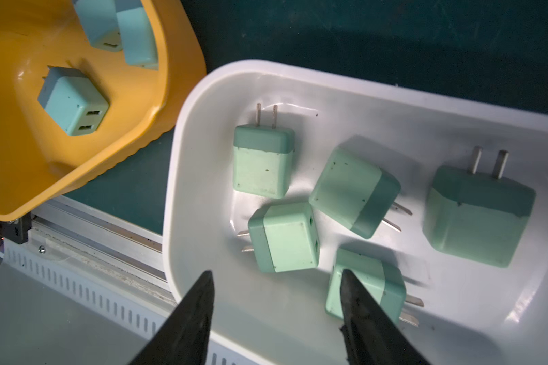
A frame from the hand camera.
Which of these two is closer to the gripper's fingertips: the white tray at (514, 318) or the green plug at (480, 206)?
the green plug
Looking through the camera, how would the green plug at (480, 206) have to move, left/right, up/down and forward/back, to end up at the light-blue plug at (136, 33)? Roughly is fine.
left by 21 cm / up by 11 cm / forward by 3 cm
